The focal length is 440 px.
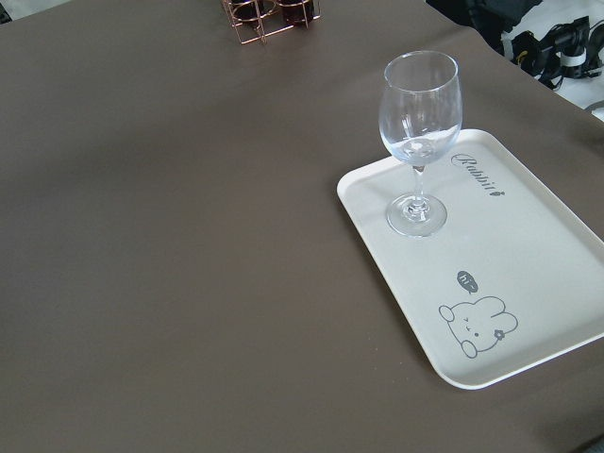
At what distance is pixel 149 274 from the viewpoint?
1.815 feet

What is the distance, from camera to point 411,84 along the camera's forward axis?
0.419 m

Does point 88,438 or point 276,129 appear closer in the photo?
point 88,438

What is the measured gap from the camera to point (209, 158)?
26.65 inches

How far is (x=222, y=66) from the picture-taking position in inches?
33.36

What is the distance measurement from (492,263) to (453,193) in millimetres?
108

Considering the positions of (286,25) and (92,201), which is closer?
(92,201)

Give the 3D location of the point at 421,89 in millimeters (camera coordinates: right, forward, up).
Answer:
(114, 422, 131)

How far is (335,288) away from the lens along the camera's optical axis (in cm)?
49.1

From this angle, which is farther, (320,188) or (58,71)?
(58,71)

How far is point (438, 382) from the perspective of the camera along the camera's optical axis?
0.407 metres

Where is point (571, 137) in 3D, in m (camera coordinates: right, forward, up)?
(0.349, 0.566, 0.114)

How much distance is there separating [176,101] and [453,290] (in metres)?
0.596

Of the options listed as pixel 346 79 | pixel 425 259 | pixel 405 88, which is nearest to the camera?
pixel 405 88

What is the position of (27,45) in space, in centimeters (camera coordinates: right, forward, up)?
(-69.3, 109.3, 45.2)

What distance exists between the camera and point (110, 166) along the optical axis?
710mm

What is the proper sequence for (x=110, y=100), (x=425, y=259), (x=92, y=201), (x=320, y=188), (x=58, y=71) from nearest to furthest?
(x=425, y=259) < (x=320, y=188) < (x=92, y=201) < (x=110, y=100) < (x=58, y=71)

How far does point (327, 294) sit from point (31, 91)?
0.839m

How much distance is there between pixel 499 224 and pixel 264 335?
0.295 m

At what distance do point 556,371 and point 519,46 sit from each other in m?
0.670

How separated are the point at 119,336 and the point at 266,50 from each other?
1.983 feet

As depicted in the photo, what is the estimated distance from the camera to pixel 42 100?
2.939 feet

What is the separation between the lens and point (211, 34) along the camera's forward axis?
939mm
